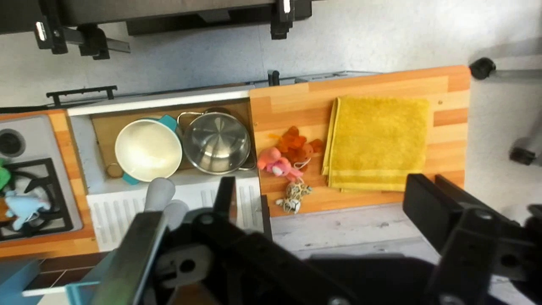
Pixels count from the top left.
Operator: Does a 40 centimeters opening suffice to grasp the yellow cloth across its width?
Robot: Yes.
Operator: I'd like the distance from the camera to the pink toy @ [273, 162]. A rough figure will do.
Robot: 54 centimeters.
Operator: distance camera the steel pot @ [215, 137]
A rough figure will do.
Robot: 62 centimeters.
